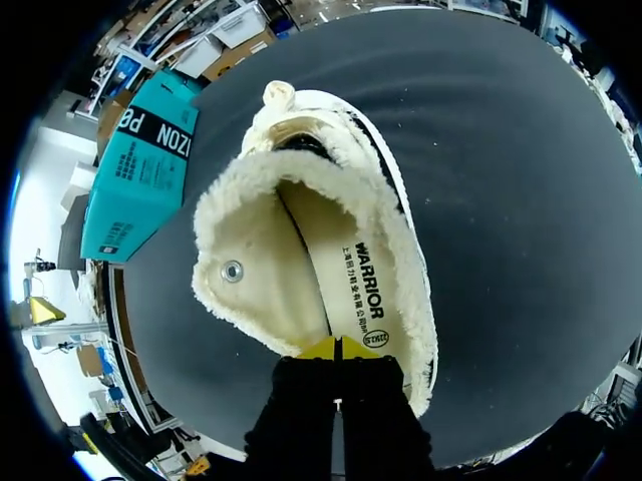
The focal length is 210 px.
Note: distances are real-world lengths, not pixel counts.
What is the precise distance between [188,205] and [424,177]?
0.290 metres

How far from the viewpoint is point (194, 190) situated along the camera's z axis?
0.236 metres

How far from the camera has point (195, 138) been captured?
10.23 inches

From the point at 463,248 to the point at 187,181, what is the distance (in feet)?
1.157

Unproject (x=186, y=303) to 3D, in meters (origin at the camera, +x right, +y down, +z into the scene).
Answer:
(-0.196, 0.064, 0.224)

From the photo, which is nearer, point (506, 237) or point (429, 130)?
point (506, 237)

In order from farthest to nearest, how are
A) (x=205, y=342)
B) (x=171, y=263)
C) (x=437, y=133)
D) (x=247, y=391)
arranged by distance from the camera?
(x=171, y=263)
(x=205, y=342)
(x=247, y=391)
(x=437, y=133)

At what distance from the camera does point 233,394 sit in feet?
0.626

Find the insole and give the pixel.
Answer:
[348,282]

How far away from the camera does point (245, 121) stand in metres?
0.219

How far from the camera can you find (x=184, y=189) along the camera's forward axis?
0.809ft

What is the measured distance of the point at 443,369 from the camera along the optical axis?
0.428 feet

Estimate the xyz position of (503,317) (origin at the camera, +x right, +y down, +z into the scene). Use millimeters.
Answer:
(130, 48, 120)

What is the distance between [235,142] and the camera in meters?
0.218

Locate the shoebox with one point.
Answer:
(135,170)

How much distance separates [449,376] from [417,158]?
177mm

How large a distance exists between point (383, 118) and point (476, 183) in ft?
0.331

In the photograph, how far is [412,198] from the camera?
150mm

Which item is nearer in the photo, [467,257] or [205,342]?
[467,257]
